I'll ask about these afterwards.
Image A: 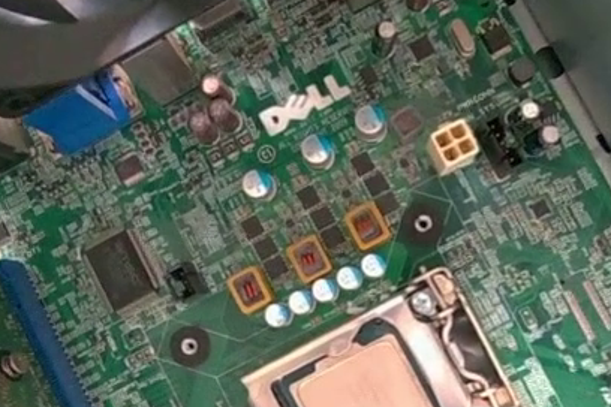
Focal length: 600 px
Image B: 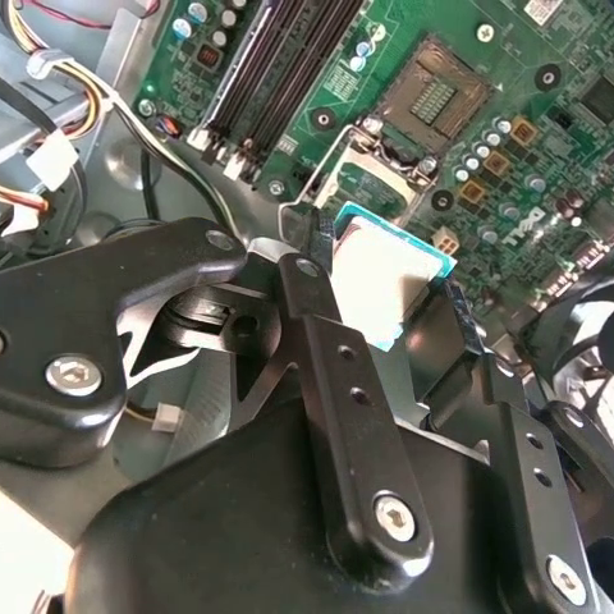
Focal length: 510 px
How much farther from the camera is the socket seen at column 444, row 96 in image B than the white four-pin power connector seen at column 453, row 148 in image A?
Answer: 8.2 cm
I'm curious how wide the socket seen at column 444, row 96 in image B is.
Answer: 4.0 cm
